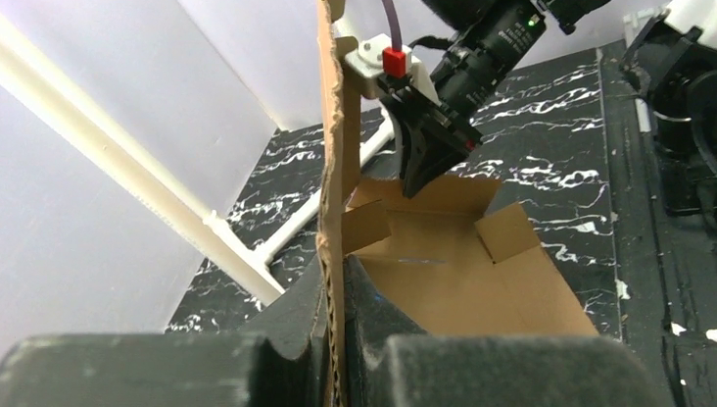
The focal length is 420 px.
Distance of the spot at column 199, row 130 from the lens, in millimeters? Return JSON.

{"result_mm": 878}

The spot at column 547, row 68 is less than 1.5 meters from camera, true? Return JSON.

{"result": true}

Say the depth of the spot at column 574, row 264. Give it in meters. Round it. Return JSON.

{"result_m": 0.46}

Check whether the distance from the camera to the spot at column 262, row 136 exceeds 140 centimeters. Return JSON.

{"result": false}

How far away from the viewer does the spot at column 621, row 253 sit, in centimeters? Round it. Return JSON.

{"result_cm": 45}

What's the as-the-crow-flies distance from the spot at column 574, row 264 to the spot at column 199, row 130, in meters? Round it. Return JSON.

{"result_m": 0.74}

